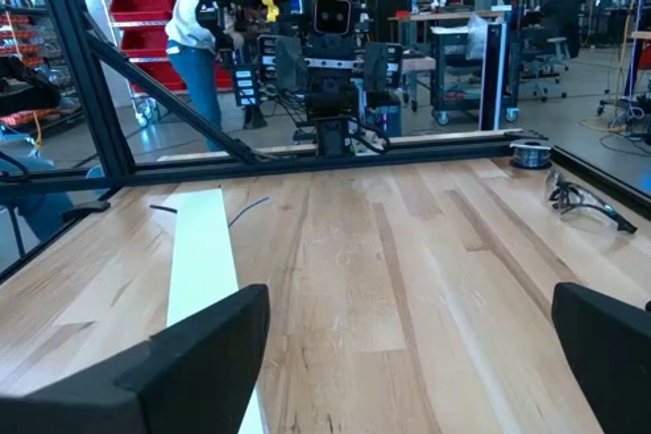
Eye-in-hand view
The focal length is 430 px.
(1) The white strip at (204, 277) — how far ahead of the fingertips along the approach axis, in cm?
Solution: 20.3 centimetres along the approach axis.
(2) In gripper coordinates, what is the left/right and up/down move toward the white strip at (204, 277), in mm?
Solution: The gripper should go 144 millimetres to the left and 90 millimetres down.
